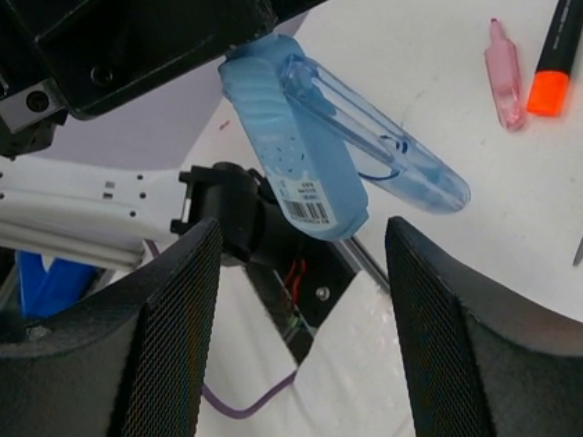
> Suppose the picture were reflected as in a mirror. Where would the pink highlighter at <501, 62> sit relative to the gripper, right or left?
left
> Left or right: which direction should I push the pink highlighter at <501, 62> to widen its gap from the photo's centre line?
right
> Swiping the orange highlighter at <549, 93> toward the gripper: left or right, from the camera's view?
left
